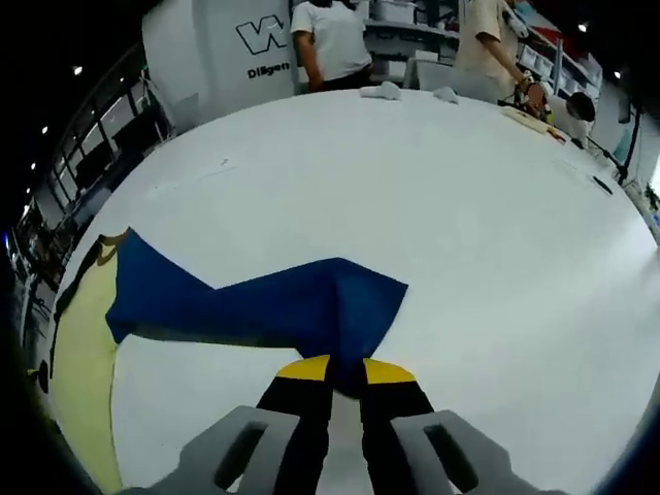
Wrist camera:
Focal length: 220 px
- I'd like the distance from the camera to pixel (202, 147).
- 41.6 centimeters
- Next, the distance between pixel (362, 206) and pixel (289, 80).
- 244.0 centimeters
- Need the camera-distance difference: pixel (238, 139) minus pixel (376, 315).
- 25.8 centimeters
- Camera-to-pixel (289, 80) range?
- 169.5 centimeters
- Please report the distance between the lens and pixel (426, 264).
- 15.7 centimeters
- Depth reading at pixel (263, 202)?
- 22.1 centimeters
